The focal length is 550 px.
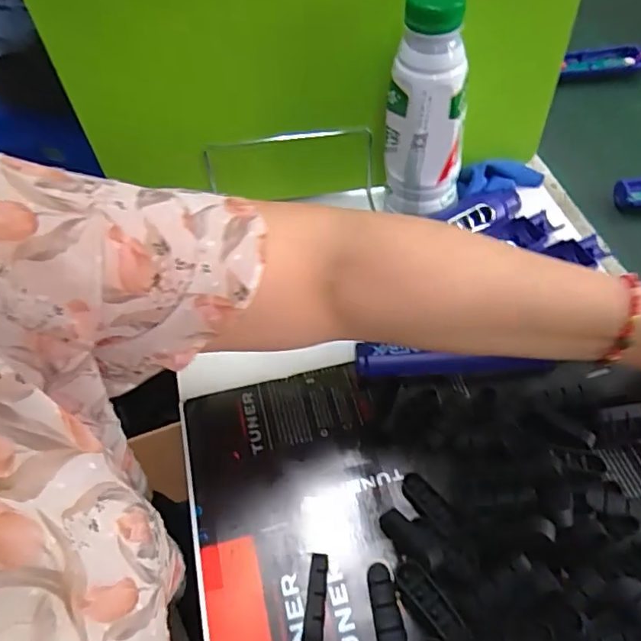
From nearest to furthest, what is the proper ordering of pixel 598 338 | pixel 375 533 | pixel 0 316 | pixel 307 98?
pixel 0 316 < pixel 598 338 < pixel 375 533 < pixel 307 98

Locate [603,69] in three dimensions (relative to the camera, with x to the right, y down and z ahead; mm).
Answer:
(338, -299, 633)

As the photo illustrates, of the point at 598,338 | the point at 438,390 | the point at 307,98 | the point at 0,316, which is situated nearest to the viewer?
the point at 0,316

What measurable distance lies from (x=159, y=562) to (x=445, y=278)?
208 millimetres

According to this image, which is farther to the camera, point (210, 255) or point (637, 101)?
point (637, 101)

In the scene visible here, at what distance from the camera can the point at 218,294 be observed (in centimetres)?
27.4

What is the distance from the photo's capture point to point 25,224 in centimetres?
22.0

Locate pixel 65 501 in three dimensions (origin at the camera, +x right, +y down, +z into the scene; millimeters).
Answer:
(-109, 77, 243)

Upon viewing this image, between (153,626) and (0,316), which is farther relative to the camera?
(153,626)

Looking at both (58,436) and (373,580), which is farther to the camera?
(373,580)

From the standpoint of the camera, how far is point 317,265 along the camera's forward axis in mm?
305

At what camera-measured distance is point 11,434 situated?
0.230 metres

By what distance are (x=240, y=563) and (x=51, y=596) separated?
0.146 meters

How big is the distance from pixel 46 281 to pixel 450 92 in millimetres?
300

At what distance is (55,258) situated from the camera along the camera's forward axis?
0.228m

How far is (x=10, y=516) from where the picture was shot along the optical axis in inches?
8.23

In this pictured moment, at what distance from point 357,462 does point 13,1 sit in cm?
93.1

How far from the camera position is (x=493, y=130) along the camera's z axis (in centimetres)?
51.7

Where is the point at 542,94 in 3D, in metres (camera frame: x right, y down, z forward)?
(0.199, -0.203, 0.478)

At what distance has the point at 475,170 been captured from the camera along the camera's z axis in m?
0.488

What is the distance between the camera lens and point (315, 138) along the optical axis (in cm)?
48.7

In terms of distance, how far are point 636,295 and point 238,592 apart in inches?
11.42

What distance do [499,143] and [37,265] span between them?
1.470ft
